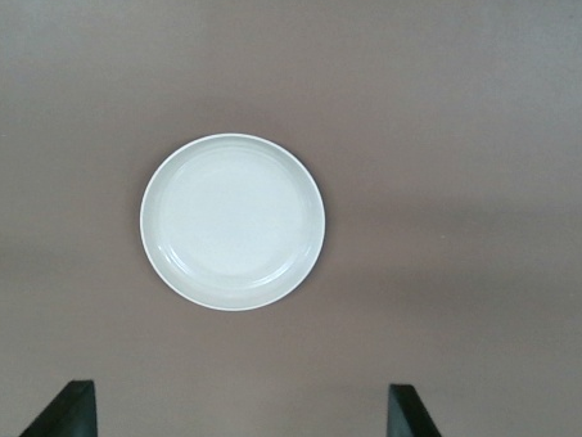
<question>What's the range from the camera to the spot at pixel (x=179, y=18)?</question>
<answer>Around 19.7 inches</answer>
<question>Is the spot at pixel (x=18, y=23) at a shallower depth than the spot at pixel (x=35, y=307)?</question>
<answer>Yes</answer>
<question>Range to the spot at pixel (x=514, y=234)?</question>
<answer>Around 22.8 inches</answer>
